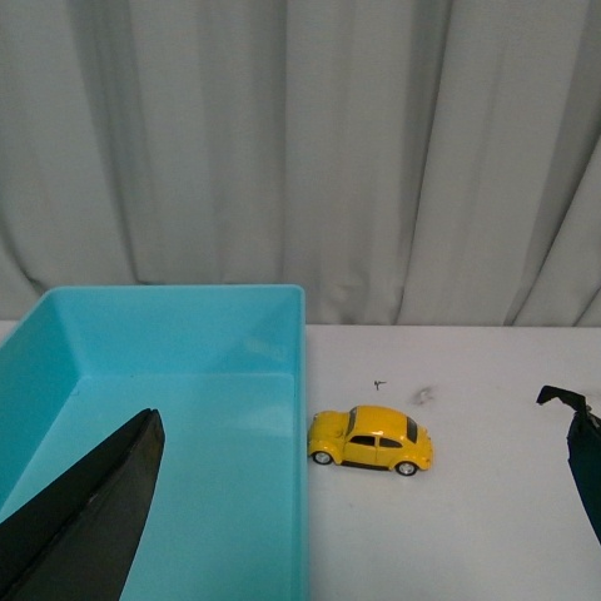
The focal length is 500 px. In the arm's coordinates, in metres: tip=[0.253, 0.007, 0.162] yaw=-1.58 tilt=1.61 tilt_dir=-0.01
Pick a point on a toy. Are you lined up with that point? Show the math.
Toy: pixel (372, 438)
Going straight down, the gripper lands: below the picture
Offset right in the picture ≈ 0.046 m
Offset up in the picture ≈ 0.229 m
Picture right, in the arm's axes = (cos(yaw), sin(yaw)) = (cos(-1.58), sin(-1.58)) = (-0.009, -1.000)
Picture up, in the arm's axes = (-sin(yaw), cos(yaw)) = (1.000, -0.009)
Move = offset right × picture right + offset up × picture up = 0.046 × (-0.009, -1.000) + 0.229 × (1.000, -0.009) = (0.229, -0.048) m
Target = tip + move = (0.253, 0.007) + (0.229, -0.048) = (0.482, -0.041) m
Distance to move = √(0.229² + (-0.048)²) = 0.234 m
Lined up (within 0.02 m)? 0.234 ≥ 0.02, so no
